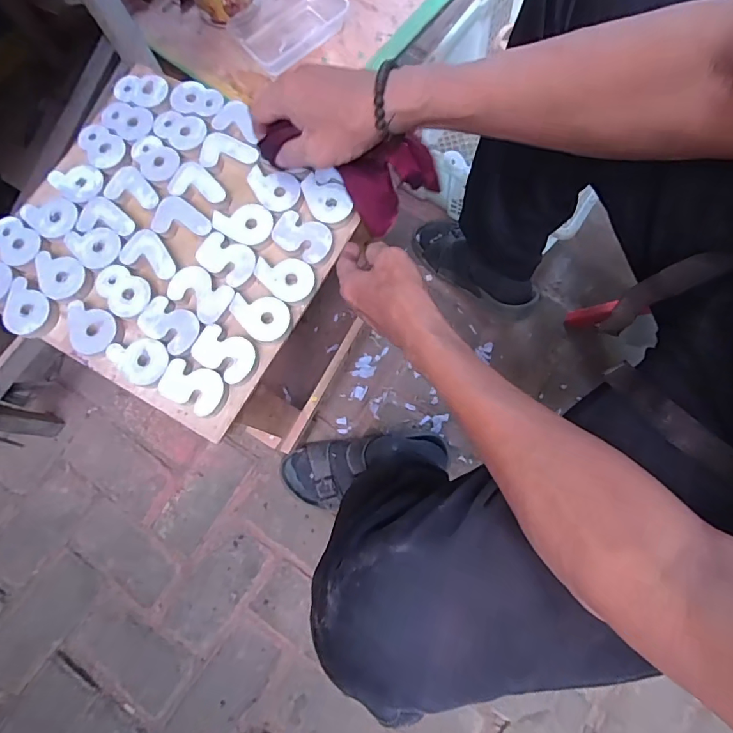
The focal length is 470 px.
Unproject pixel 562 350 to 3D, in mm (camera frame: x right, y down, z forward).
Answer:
(346, -28, 813)

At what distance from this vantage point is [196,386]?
0.446 meters

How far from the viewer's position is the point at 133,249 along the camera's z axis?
48.3 centimetres

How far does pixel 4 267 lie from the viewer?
0.494 meters

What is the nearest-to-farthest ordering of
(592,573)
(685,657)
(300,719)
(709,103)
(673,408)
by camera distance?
1. (685,657)
2. (592,573)
3. (709,103)
4. (673,408)
5. (300,719)

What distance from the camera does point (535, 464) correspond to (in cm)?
28.2

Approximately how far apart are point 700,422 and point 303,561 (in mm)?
620

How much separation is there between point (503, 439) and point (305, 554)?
22.31 inches

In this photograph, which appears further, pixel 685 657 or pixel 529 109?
pixel 529 109

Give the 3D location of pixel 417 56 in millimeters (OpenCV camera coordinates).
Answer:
(110, -660, 977)

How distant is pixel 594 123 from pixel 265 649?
32.24 inches

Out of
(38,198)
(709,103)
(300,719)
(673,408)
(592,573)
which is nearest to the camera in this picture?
(592,573)

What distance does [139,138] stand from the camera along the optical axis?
520mm

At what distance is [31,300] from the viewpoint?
1.577 ft

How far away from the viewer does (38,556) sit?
0.808 metres

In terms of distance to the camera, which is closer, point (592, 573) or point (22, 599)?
point (592, 573)

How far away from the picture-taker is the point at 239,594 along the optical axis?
0.762 m

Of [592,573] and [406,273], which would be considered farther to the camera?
[406,273]

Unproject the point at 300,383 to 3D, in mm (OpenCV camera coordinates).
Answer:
(-117, 31, 837)

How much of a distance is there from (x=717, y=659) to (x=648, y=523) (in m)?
0.062

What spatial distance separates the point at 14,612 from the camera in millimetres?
788

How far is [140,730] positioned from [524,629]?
75.0 centimetres

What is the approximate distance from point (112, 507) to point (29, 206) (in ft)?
1.728
